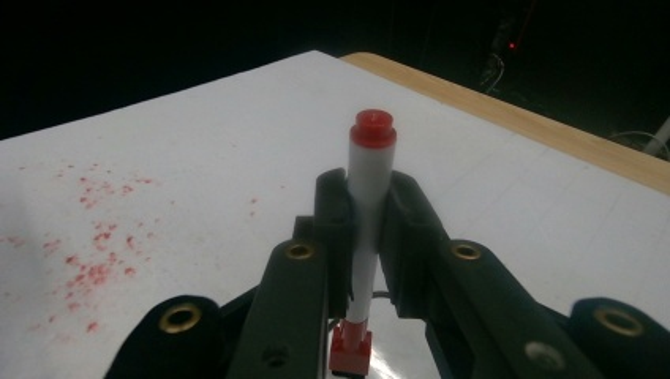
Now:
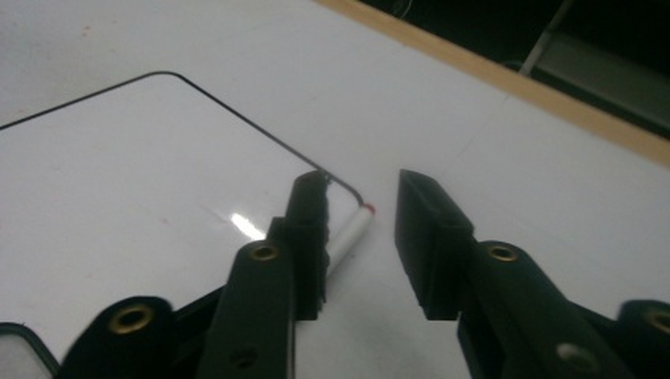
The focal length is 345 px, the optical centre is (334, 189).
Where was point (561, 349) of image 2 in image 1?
on the gripper
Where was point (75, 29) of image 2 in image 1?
[239, 204]
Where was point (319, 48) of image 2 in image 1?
[559, 215]
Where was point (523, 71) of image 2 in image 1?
[655, 144]
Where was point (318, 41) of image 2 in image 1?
[550, 202]
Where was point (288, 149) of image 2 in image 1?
out of view
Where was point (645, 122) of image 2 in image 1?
out of view
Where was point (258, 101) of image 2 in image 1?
hidden
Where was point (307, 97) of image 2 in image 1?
hidden
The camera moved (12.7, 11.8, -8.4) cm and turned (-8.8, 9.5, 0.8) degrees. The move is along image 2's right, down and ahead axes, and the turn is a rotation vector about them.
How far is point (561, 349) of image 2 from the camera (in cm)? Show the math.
Same point in image 1: it moves with the camera, so can't triangulate
Estimated depth ~ 4.8 cm
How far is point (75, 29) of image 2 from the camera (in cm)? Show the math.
Same point in image 1: (239, 204)
Lens distortion: small
With the camera's turn undone = (239, 204) rotated by (8.8, -9.5, -0.8) degrees = (173, 152)
Parallax in y = 152 - 29 = 123 px
Pixels from centre = 152 - 189 = -37 px
Depth = (focal length * move down - pixels from centre * move ahead) / parallax = (345 * 11.8 - (-37) * (-8.4)) / 123 = (4071 - 310.8) / 123 = 3760.2 / 123 = 30.6 cm
